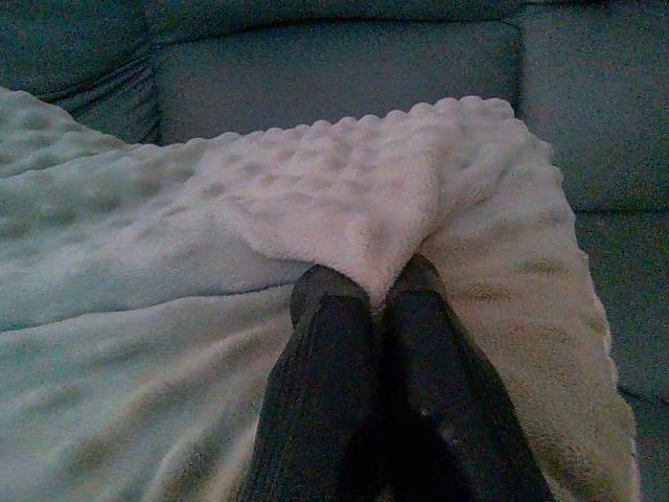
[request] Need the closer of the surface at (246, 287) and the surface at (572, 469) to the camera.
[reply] surface at (572, 469)
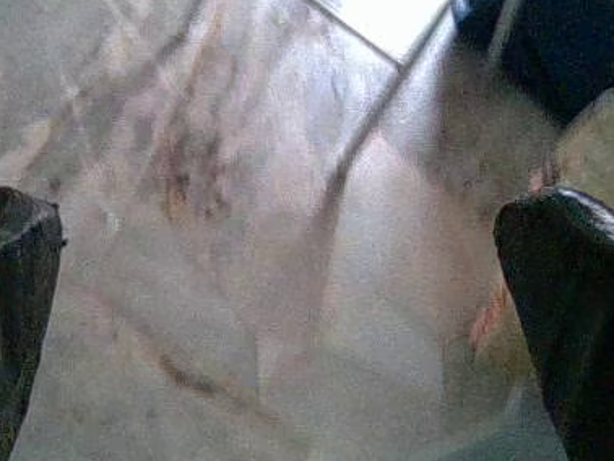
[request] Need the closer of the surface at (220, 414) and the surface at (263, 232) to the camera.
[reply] surface at (220, 414)
